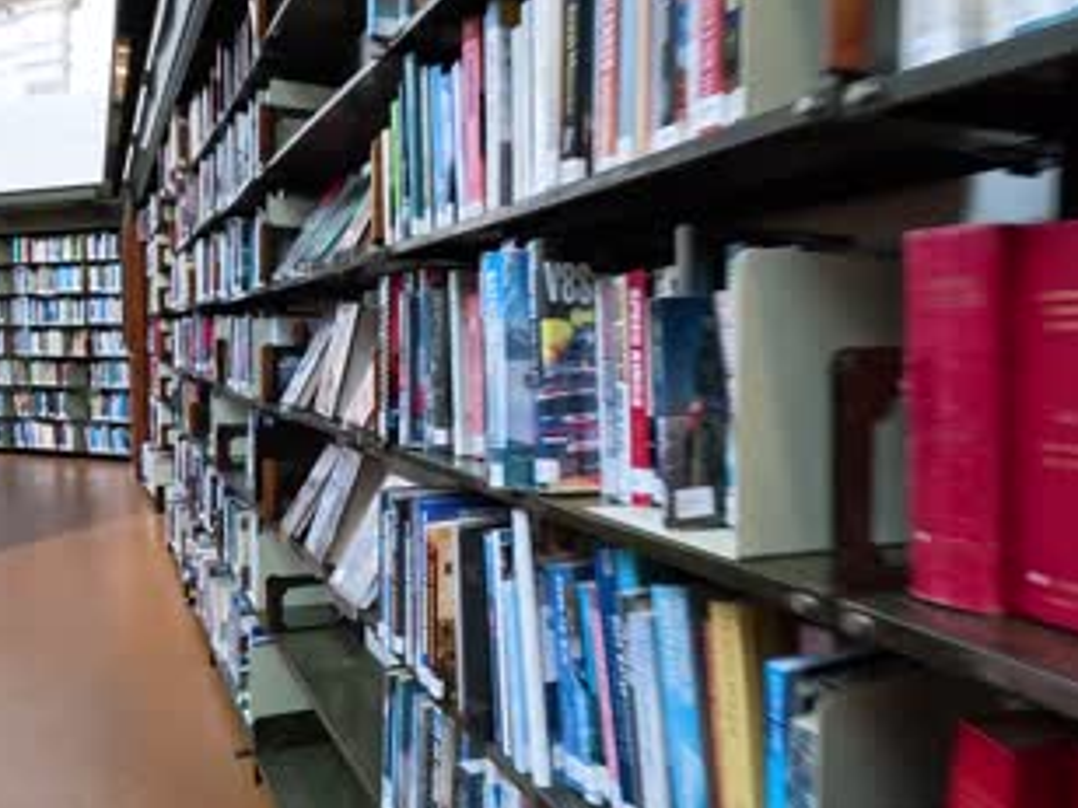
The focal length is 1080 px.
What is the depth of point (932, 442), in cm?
78.2
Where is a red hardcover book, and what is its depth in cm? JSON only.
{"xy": [1072, 428], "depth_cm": 70.9}
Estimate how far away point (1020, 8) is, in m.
0.714
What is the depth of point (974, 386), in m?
0.749
